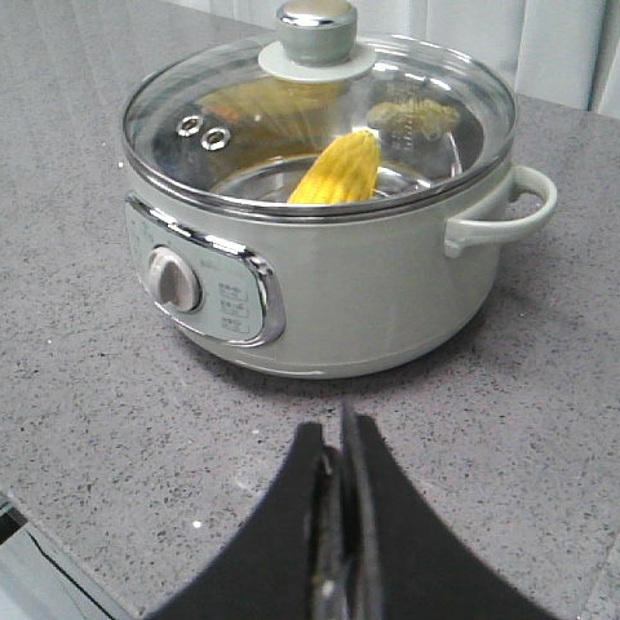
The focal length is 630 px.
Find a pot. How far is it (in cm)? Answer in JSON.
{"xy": [348, 289], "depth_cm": 33.6}
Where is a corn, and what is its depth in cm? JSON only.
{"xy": [342, 175], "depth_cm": 42.7}
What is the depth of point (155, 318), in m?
0.46
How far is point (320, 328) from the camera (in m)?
0.35
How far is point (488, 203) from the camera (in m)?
0.34
